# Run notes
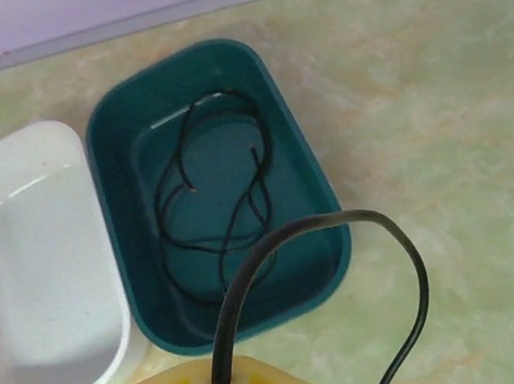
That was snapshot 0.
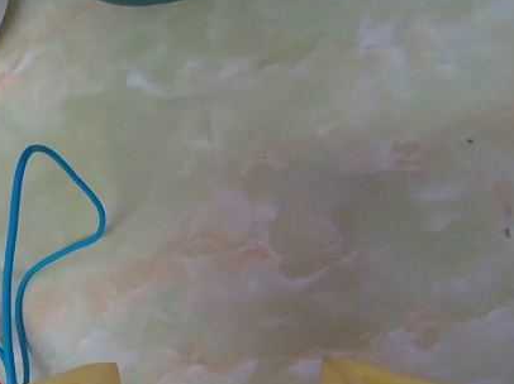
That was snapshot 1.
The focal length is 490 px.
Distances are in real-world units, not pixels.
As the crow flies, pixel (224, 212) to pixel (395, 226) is 50 millimeters.
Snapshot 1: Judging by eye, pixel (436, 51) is 155 millimeters from the camera.
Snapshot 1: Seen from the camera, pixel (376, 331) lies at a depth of 138 millimeters.
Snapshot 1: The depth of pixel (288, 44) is 163 millimeters.
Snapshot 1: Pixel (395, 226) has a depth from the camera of 144 millimeters.
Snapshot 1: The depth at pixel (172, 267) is 152 millimeters.
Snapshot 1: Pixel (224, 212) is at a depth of 154 millimeters.
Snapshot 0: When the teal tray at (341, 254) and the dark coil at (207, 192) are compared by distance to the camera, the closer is the teal tray.
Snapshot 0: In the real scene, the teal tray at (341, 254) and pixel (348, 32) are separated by 237 millimeters, point to point.
